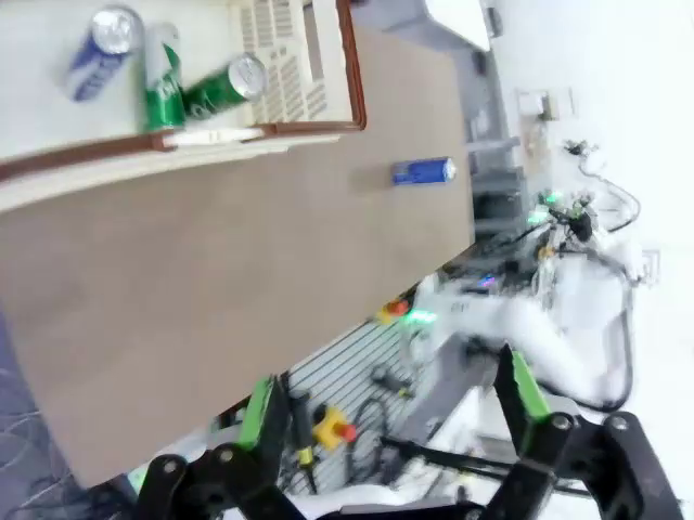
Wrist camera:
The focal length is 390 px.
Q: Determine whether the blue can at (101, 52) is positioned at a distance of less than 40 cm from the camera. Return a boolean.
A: True
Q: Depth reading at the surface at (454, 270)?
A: 328.9 cm
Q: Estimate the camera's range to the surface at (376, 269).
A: 81.3 cm
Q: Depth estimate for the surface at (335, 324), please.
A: 71.9 cm
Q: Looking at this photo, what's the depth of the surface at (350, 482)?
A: 102.7 cm
